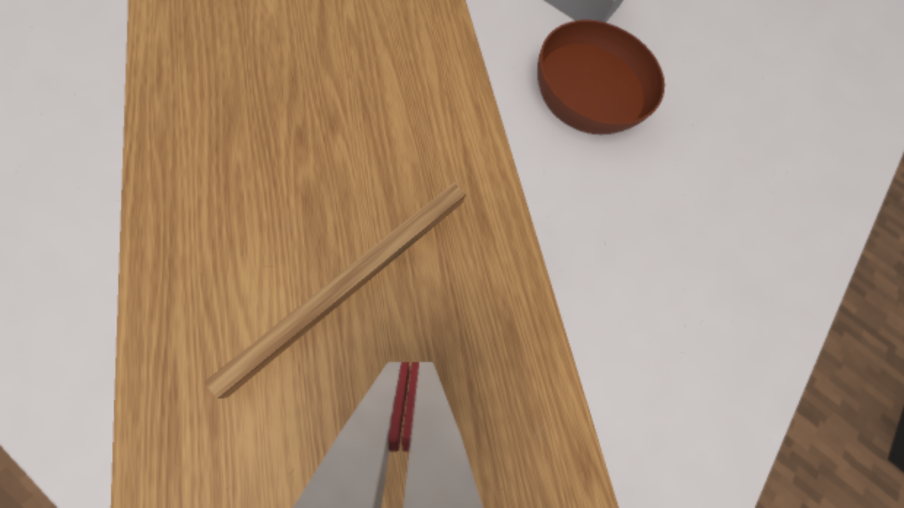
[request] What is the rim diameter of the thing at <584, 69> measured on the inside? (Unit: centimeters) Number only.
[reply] 9.2
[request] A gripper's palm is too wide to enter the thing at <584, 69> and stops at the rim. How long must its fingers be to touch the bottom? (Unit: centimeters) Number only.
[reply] 1.6
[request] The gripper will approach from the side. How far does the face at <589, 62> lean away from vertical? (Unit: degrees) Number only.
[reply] 90
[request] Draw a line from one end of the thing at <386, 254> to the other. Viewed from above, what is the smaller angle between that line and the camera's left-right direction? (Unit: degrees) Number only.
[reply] 44
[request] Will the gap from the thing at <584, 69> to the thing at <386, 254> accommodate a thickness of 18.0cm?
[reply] No.
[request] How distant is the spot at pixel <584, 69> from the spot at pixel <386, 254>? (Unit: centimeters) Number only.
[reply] 21.9
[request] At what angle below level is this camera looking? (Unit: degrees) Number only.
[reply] 68
